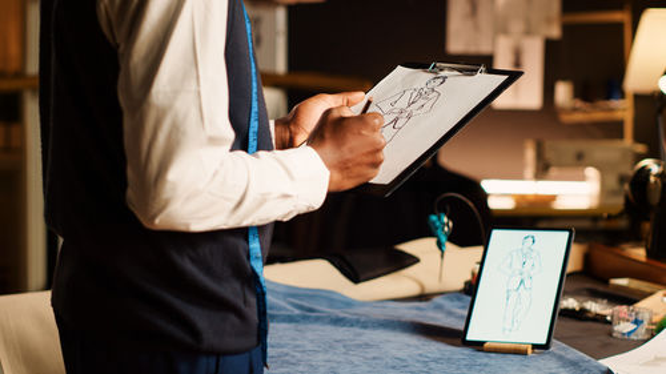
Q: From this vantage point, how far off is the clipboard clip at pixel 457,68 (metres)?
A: 1.844 metres
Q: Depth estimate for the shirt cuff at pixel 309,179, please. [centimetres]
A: 153.2 centimetres
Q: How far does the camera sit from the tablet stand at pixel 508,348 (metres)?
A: 2.054 metres
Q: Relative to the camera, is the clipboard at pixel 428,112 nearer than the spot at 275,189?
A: Nope
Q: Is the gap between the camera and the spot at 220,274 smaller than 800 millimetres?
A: Nope
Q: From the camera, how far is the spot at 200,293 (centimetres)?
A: 153.3 centimetres
